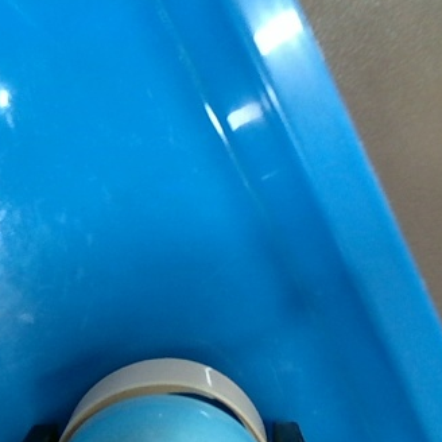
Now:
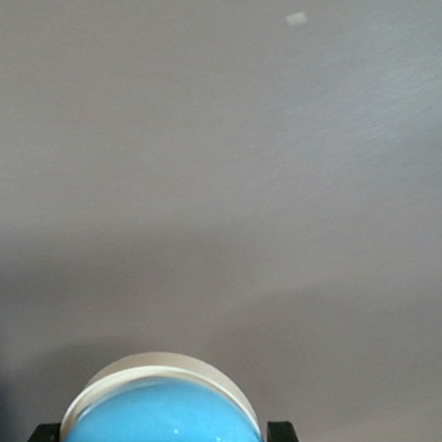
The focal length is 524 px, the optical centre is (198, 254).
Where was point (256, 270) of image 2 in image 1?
out of view
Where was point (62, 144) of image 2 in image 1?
out of view
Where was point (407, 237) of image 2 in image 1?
out of view
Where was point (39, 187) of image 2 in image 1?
out of view
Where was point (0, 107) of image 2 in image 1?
out of view
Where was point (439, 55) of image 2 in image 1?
out of view
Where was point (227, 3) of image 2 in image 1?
out of view
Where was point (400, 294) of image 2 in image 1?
out of view
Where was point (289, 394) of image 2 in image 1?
out of view
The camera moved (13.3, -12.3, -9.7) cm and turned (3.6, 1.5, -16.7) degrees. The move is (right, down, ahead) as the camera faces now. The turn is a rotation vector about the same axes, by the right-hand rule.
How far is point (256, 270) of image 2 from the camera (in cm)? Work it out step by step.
Match in image 1: out of view, so can't triangulate
Estimated depth ~ 23.5 cm
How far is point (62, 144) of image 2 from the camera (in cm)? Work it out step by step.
Match in image 1: out of view, so can't triangulate
Estimated depth ~ 23.0 cm
